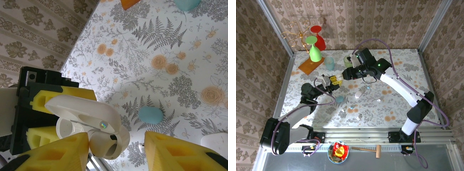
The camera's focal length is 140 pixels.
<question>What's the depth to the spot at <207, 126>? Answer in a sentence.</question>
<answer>Seen from the camera, the spot at <207, 126> lies at a depth of 293 mm.</answer>
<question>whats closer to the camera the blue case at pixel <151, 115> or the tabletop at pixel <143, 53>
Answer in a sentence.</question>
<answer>The blue case at pixel <151, 115> and the tabletop at pixel <143, 53> differ in depth, and the closer of them is the blue case.</answer>
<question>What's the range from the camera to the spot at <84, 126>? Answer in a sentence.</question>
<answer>The camera is separated from the spot at <84, 126> by 101 mm.</answer>
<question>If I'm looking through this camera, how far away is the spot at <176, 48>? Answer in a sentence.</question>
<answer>The spot at <176, 48> has a depth from the camera of 358 mm.</answer>
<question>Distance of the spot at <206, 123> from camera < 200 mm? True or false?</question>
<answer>false</answer>
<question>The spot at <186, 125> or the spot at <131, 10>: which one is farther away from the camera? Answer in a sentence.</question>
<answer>Looking at the spot at <186, 125> and the spot at <131, 10>, the one further back is the spot at <131, 10>.</answer>
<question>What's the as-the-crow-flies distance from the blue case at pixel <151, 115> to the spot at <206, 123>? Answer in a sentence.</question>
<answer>The blue case at pixel <151, 115> and the spot at <206, 123> are 116 mm apart.</answer>
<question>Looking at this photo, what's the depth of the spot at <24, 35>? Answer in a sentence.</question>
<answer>From where the picture was taken, the spot at <24, 35> is about 516 mm away.</answer>
